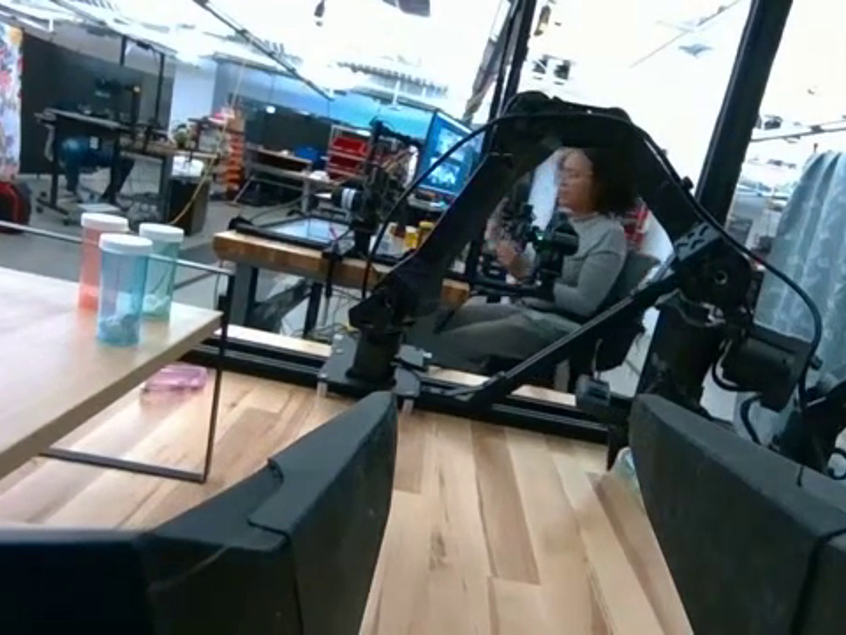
[request] The pink bottle at (106, 221), left or right of the fingertips, and how much? No need to be exact. Say it as you would aloud.
[reply] twenty-five centimetres left
[request] At what distance from the camera does the pink bottle at (106, 221) appear? No need to be exact. Say it as you would aloud.
[reply] thirty-eight centimetres
